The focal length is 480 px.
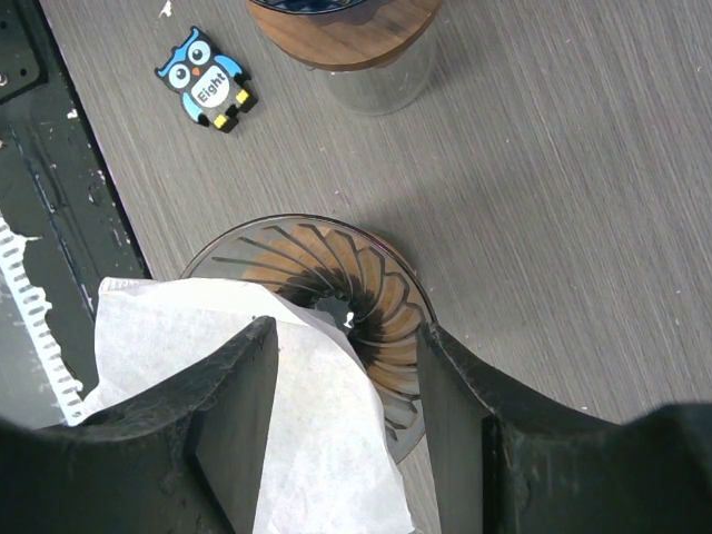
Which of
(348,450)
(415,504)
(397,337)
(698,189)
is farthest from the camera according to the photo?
(415,504)

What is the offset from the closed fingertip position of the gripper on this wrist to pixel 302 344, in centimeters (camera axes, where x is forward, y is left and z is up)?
(0.1, 1.4, -0.4)

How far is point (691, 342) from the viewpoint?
1.135ft

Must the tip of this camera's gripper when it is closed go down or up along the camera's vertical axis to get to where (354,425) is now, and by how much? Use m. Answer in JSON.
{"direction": "down", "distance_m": 0.032}

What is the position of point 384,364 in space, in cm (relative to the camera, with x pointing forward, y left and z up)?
(18.9, -1.1, -3.8)

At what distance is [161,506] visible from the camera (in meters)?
0.061

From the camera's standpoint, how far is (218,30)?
37.4 centimetres

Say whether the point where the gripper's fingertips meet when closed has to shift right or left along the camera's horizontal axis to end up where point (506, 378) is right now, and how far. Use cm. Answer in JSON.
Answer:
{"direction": "right", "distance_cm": 3.4}

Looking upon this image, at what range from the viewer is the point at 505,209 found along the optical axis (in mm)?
356

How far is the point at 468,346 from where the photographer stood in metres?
0.371

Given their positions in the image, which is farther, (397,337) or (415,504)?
(415,504)

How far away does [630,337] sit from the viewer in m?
0.352

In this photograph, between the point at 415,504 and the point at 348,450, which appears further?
the point at 415,504

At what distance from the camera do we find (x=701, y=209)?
33.6cm

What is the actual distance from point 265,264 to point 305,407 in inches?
2.34

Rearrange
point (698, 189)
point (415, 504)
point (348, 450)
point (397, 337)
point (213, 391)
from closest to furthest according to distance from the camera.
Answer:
point (213, 391) < point (348, 450) < point (397, 337) < point (698, 189) < point (415, 504)

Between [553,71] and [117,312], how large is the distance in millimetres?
323

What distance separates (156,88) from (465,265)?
0.283m

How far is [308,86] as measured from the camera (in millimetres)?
368

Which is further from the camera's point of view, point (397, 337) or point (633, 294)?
point (633, 294)

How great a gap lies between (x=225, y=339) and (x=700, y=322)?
1.138ft

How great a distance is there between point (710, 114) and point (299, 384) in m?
0.345

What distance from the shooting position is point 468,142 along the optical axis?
1.166ft

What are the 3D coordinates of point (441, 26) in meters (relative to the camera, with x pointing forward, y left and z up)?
(0.350, -0.062, 0.175)

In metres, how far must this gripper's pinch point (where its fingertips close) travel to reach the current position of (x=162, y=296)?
0.063

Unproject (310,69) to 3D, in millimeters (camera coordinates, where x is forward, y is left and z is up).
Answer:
(366, 34, 150)

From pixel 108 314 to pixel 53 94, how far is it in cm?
33.1
